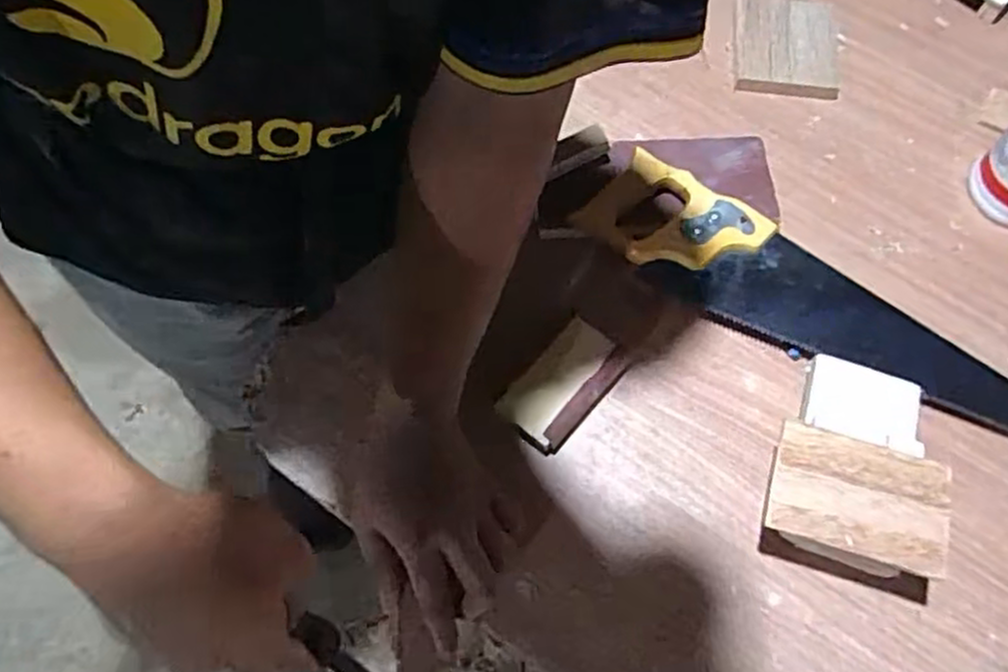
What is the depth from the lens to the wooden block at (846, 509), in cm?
50.6
